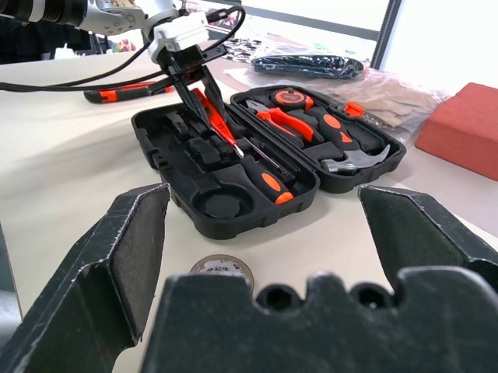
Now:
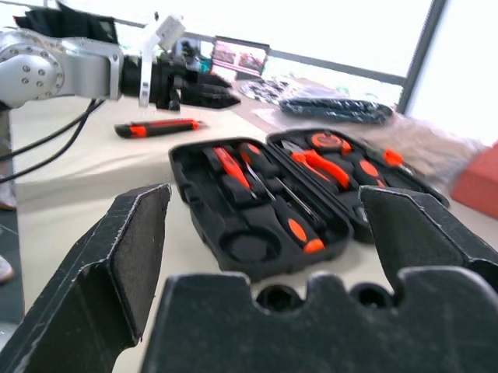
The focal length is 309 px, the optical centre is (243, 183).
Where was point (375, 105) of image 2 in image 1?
[346, 60]
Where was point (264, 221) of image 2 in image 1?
[235, 180]
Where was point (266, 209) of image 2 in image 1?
[236, 168]
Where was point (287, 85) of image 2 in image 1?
[261, 43]
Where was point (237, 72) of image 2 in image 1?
[209, 31]
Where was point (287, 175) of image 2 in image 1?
[254, 133]
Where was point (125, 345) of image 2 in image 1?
on the gripper
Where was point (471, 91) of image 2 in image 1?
[443, 40]
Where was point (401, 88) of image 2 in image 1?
[375, 43]
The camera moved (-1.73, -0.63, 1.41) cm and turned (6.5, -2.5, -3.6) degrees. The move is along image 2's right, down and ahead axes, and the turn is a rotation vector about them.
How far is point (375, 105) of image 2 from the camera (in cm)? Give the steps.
Match in image 1: (346, 60)
Lens distortion: small
With the camera's turn undone = (346, 60) rotated by (-6.5, 2.5, 3.6) degrees = (363, 104)
Parallax in x = 363 - 375 = -12 px
Pixels from centre = 363 - 243 = 120 px
Depth = (focal length * move right - pixels from centre * move ahead) / parallax = (309 * (-1.73) - 120 * 1.41) / (-12) = (-534.57 - 169.2) / (-12) = -703.77 / (-12) = 58.6 cm
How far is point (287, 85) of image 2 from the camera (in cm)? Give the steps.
Match in image 1: (261, 43)
Lens distortion: small
With the camera's turn undone = (261, 43) rotated by (-6.5, 2.5, 3.6) degrees = (281, 85)
Parallax in x = 281 - 287 = -6 px, too small to triangulate
Estimated depth: about 83.9 cm
